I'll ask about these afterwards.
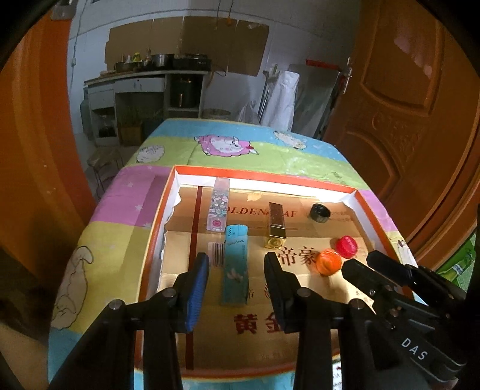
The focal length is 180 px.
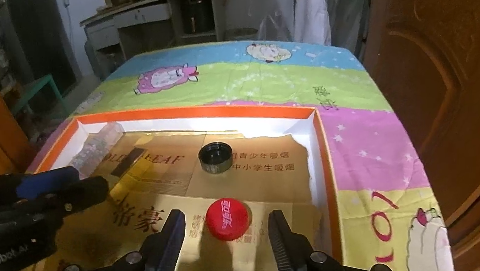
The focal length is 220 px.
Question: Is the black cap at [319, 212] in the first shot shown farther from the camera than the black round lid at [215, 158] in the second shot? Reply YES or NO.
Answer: YES

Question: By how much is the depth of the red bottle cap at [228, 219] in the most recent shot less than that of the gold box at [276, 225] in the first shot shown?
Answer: 0.047 meters

